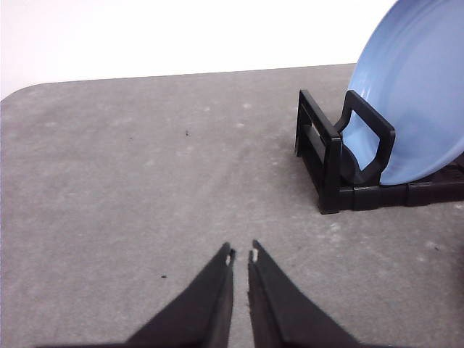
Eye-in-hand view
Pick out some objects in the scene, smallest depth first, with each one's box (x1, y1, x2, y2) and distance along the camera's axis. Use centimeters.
1. black dish rack: [295, 90, 464, 214]; 29.5 cm
2. light blue plate: [343, 0, 464, 185]; 34.3 cm

